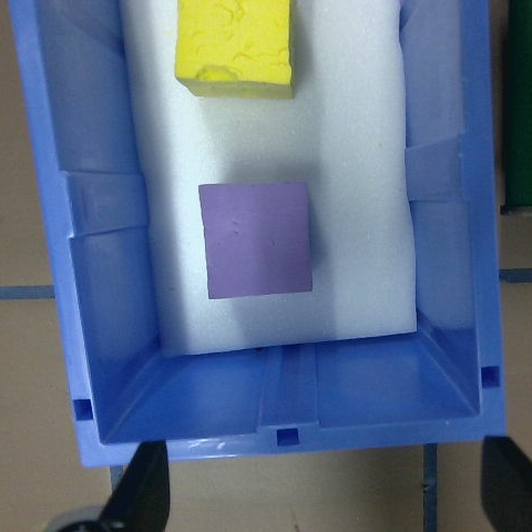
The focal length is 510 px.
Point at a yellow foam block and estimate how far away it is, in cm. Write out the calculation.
Location: (232, 41)
Edge pixels: (176, 49), (289, 49)
Apparent size = 289 - 176 = 113 px
Actual size: about 5.8 cm
Depth = focal length * actual size / apparent size = 510 * 5.8 / 113 = 26.2 cm
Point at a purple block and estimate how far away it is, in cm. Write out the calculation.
Location: (257, 243)
Edge pixels: (253, 184), (258, 294)
Apparent size = sqrt((258 - 253)^2 + (294 - 184)^2) = 110 px
Actual size: about 5.9 cm
Depth = focal length * actual size / apparent size = 510 * 5.9 / 110 = 27.4 cm
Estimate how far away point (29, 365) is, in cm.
38.9
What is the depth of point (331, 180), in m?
0.33
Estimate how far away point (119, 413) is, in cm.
26.5
